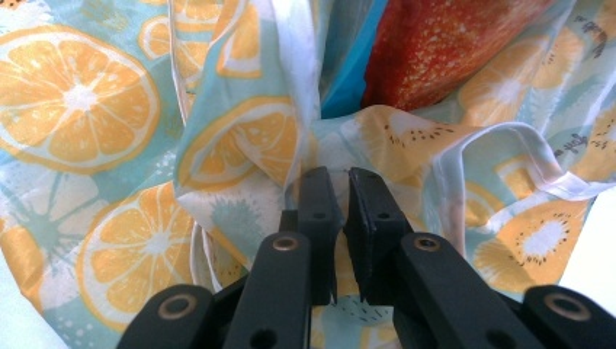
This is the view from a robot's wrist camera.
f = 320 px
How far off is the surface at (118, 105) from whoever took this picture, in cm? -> Around 11.0 cm
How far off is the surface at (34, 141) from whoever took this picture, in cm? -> Around 9.6 cm
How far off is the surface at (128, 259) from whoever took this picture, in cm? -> Around 9.8 cm
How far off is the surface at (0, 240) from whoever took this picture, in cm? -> Around 8.8 cm
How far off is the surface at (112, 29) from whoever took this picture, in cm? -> Around 11.8 cm
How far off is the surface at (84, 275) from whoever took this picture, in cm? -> Around 9.3 cm
